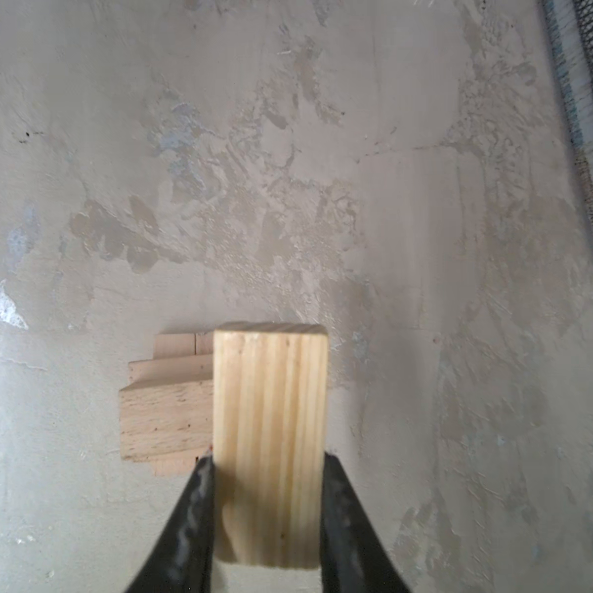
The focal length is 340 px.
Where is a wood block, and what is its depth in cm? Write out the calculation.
Position in the image: (272, 359)
Edge pixels: (213, 443), (323, 447)
Apparent span = √((323 − 213)² + (447 − 443)²) = 110 px
Actual span ≈ 2.8 cm
Distance from the camera = focal length × actual span ÷ apparent span = 340 × 2.8 ÷ 110 = 8.7 cm
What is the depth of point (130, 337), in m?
0.211
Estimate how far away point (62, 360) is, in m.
0.202
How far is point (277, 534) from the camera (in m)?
0.087
